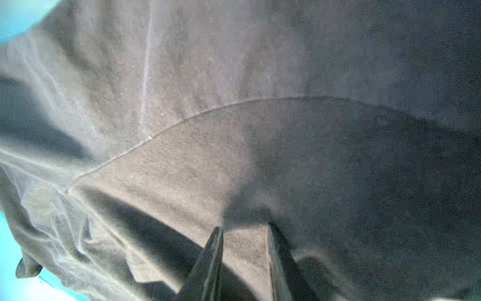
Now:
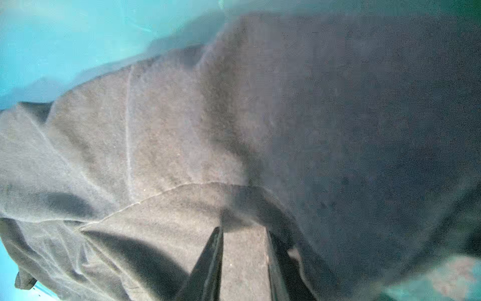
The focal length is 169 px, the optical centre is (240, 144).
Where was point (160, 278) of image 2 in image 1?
[168, 238]
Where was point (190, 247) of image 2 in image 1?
[204, 192]
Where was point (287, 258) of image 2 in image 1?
on the gripper
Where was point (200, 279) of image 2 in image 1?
on the gripper
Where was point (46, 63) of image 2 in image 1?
out of view
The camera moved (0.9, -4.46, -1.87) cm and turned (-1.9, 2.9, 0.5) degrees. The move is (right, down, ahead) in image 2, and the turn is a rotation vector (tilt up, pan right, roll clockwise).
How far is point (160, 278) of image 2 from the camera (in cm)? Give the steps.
Same point in image 1: (168, 238)
Lens distortion: small, but non-square pixels can throw off triangulation
Depth by eye ≈ 14.1 cm
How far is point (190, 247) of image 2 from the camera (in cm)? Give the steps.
Same point in image 1: (204, 192)
Lens distortion: small, but non-square pixels can throw off triangulation
Depth by eye ≈ 11.8 cm
